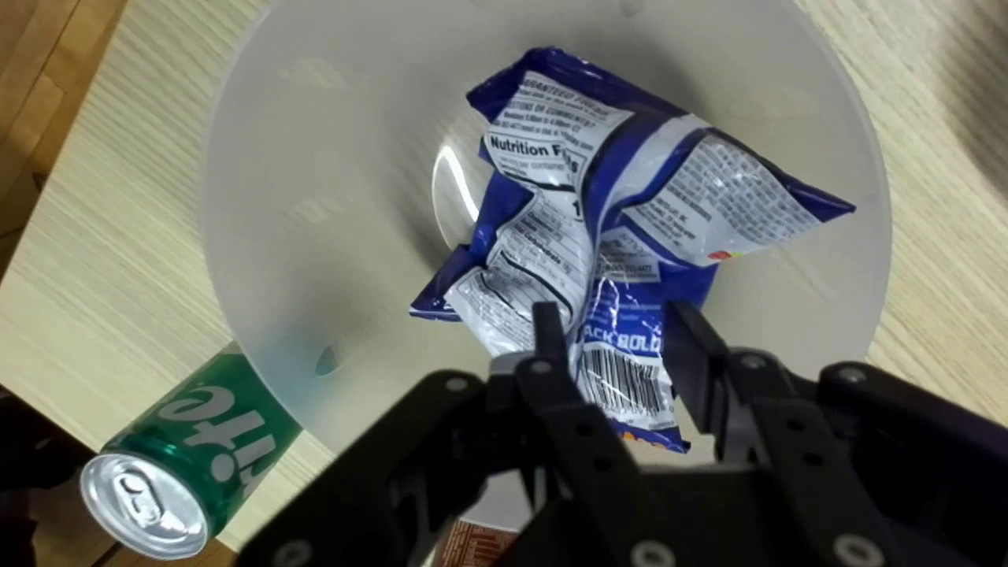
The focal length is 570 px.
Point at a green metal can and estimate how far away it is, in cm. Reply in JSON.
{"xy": [190, 465], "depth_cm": 21.6}
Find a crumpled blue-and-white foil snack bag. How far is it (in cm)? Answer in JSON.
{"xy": [622, 256], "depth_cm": 19.4}
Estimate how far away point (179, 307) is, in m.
0.313
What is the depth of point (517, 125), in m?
0.183
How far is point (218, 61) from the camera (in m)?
0.248
